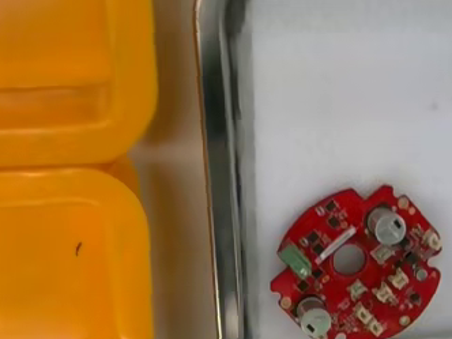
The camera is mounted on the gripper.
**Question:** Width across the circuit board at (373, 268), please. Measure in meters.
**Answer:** around 0.090 m

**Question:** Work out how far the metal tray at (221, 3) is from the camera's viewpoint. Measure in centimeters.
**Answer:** around 22.4 cm

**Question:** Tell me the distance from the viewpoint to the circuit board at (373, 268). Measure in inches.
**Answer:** around 11.6 in

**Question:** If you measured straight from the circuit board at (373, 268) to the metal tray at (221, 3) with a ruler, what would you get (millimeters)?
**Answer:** around 164 mm

